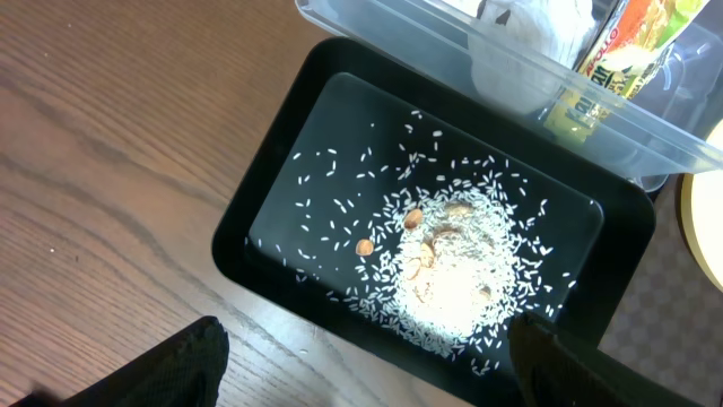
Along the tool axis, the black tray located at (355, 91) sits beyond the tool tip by 230 millimeters.
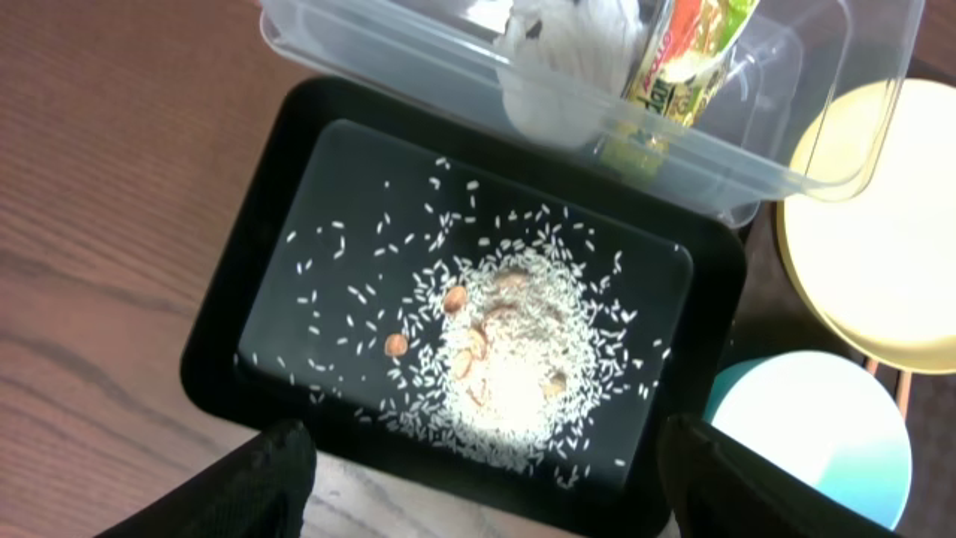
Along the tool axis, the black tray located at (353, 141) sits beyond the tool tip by 226 millimeters.
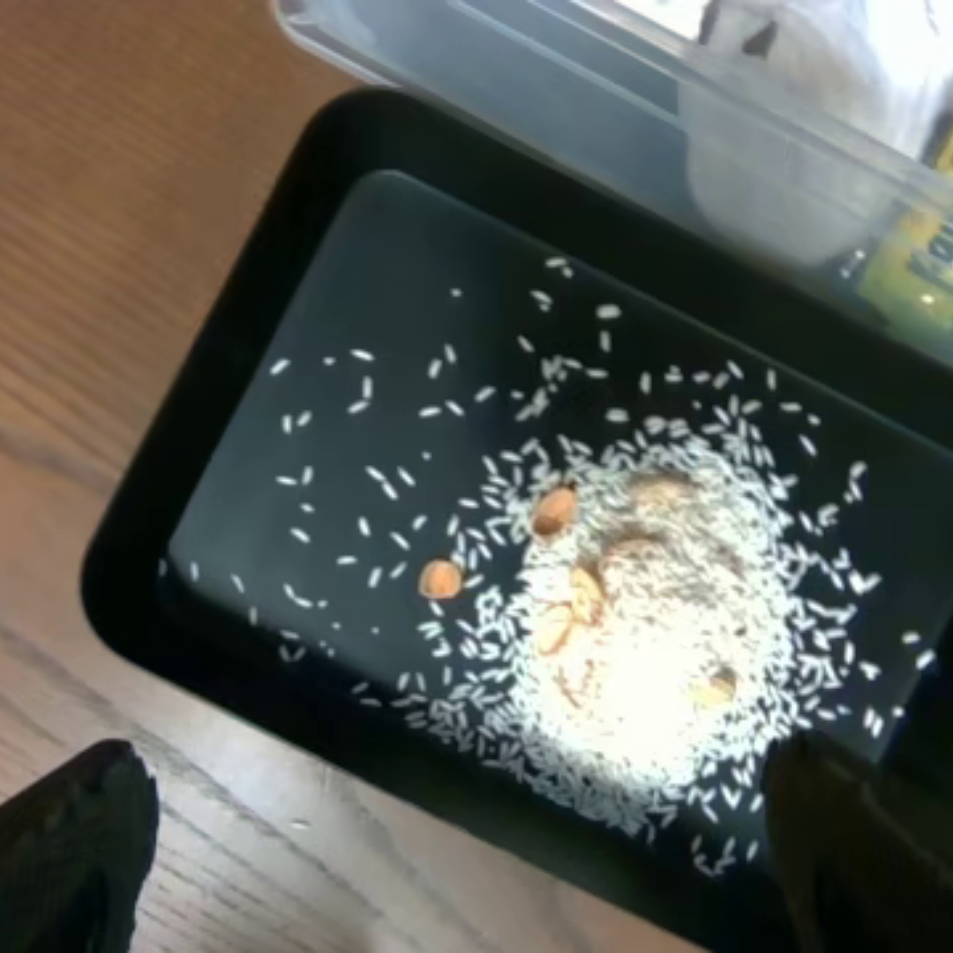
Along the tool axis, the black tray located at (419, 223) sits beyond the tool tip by 229 millimeters.
